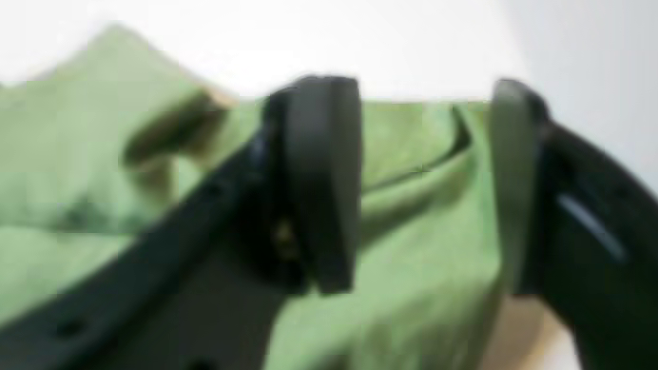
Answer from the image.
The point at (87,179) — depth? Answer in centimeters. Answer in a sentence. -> The range from the camera to the point at (87,179) is 28.5 cm.
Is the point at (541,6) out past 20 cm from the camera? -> Yes
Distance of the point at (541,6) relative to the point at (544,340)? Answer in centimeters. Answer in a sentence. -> Taking depth into account, the point at (544,340) and the point at (541,6) are 17.2 cm apart.
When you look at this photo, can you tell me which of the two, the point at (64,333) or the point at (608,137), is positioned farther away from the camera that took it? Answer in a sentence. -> From the camera's viewpoint, the farther of the point at (64,333) and the point at (608,137) is the point at (608,137).
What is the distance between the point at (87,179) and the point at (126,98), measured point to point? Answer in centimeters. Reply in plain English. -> Straight-line distance, the point at (87,179) to the point at (126,98): 5.1 cm.
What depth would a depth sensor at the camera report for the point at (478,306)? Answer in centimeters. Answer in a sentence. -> From where the picture was taken, the point at (478,306) is about 21.6 cm away.
